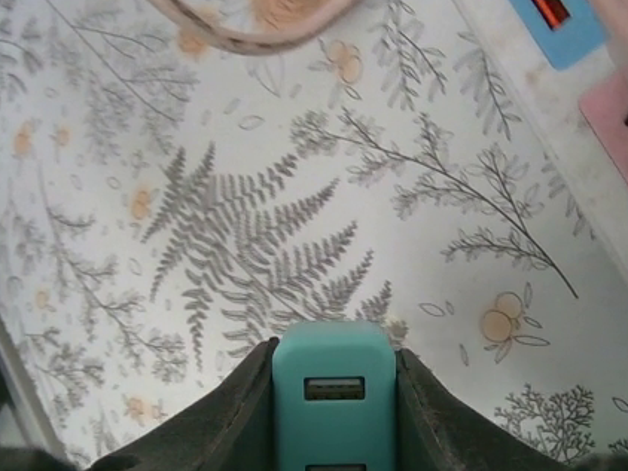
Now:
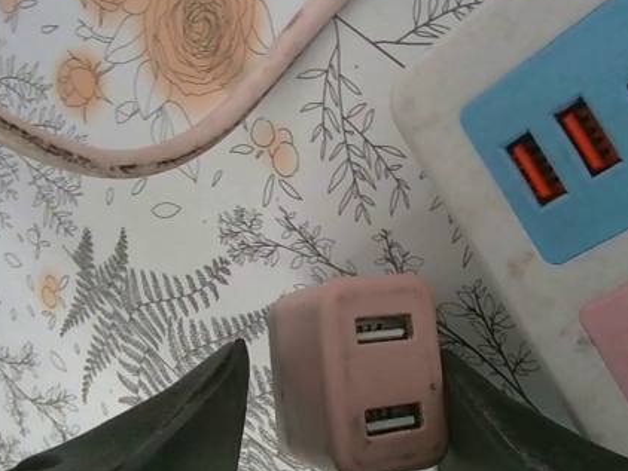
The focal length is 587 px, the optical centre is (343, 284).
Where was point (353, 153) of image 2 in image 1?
[404, 58]
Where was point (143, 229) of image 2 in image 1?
[229, 141]
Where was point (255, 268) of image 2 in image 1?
[316, 159]
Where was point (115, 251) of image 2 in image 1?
[202, 162]
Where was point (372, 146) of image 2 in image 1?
[420, 50]
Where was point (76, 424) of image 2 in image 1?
[140, 323]
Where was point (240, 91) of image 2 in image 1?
[324, 8]
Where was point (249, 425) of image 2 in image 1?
[294, 299]
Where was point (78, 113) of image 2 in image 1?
[191, 56]
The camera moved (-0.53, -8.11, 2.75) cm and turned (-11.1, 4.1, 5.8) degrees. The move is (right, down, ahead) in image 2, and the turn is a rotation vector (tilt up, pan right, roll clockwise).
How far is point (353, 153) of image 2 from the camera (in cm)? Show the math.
In image 1: (404, 58)
Lens distortion: small
Corrected for the turn = (404, 58) rotated by (11.1, -4.1, -5.8) degrees = (334, -87)
Disparity in y = -87 − 153 = -240 px
Pixels from centre = -87 − 284 = -371 px
Depth = (focal length × move down − pixels from centre × move ahead) ÷ disparity = (587 × (-8.11) − (-371) × 2.75) ÷ (-240) = (-4760.57 − (-1020.25)) ÷ (-240) = -3740.32 ÷ (-240) = 15.6 cm
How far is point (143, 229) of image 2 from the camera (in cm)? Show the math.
In image 1: (229, 141)
Lens distortion: small
Corrected for the turn = (229, 141) rotated by (11.1, -4.1, -5.8) degrees = (154, 25)
Disparity in y = 25 − 229 = -204 px
Pixels from centre = 25 − 284 = -259 px
Depth = (focal length × move down − pixels from centre × move ahead) ÷ disparity = (587 × (-8.11) − (-259) × 2.75) ÷ (-204) = (-4760.57 − (-712.25)) ÷ (-204) = -4048.32 ÷ (-204) = 19.8 cm
